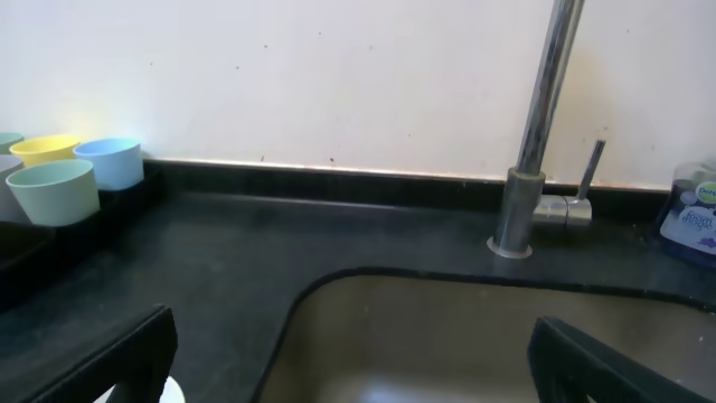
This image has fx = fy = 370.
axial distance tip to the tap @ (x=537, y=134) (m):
0.28
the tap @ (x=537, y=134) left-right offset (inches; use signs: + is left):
-7
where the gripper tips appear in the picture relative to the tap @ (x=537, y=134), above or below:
below
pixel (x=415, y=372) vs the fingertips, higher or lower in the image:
lower
